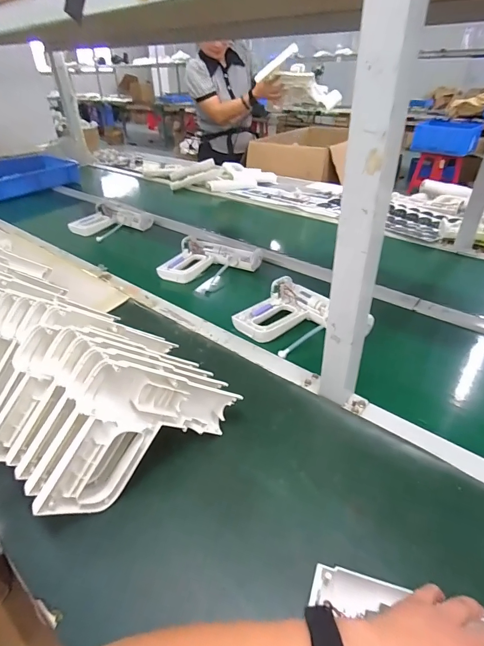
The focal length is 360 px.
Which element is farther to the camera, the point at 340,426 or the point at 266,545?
the point at 340,426

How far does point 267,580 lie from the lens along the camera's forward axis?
1.264 ft

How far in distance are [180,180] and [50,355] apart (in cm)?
131.9

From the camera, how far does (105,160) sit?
6.735 ft

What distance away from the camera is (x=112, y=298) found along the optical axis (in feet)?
2.65

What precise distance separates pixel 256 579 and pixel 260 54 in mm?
2236

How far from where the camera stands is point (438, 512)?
16.03 inches

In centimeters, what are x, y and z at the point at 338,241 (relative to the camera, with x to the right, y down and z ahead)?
(11.2, -9.4, 41.6)

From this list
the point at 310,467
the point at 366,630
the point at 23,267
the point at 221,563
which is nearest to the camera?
the point at 366,630

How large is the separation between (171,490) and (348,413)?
26.8cm

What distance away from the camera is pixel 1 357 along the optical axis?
0.50 meters

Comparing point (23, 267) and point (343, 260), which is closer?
point (343, 260)

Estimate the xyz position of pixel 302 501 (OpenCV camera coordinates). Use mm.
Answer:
(73, 213, 431)

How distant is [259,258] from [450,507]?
0.66 m

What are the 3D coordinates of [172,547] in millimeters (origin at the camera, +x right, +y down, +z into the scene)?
(-80, 259, 417)

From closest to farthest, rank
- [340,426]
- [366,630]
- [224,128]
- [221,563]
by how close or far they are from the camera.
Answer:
[366,630]
[221,563]
[340,426]
[224,128]

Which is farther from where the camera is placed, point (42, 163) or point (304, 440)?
point (42, 163)

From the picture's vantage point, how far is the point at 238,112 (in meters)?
1.84

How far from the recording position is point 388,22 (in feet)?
0.97

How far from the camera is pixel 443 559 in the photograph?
37.5 cm

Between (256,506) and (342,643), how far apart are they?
0.626 ft

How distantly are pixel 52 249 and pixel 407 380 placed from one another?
3.303ft

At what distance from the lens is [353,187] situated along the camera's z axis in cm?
37.4
